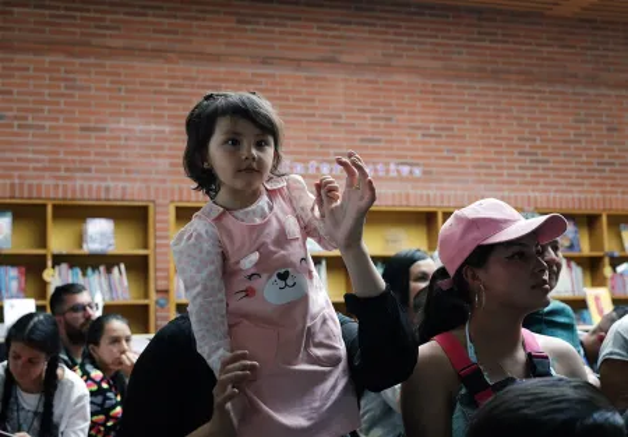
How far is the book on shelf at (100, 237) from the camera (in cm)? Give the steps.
Opposite edges: (98, 217), (98, 253)
Real size: about 31.4 cm
Apparent size = 253 - 217 = 36 px
Focal length: about 890 px
Distance = focal length * real size / apparent size = 890 * 31.4 / 36 = 776.3 cm
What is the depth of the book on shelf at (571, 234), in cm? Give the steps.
Opposite edges: (568, 215), (571, 252)
Real size: about 37.7 cm
Apparent size = sqrt((571 - 568)^2 + (252 - 215)^2) = 37 px
Distance = focal length * real size / apparent size = 890 * 37.7 / 37 = 906.8 cm
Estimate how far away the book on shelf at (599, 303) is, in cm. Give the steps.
Opposite edges: (586, 287), (596, 324)
Real size: about 35.6 cm
Apparent size = sqrt((596 - 586)^2 + (324 - 287)^2) = 38 px
Distance = focal length * real size / apparent size = 890 * 35.6 / 38 = 833.8 cm
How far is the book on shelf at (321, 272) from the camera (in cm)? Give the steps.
Opposite edges: (325, 259), (327, 291)
Real size: about 29.8 cm
Apparent size = sqrt((327 - 325)^2 + (291 - 259)^2) = 32 px
Distance = focal length * real size / apparent size = 890 * 29.8 / 32 = 828.8 cm
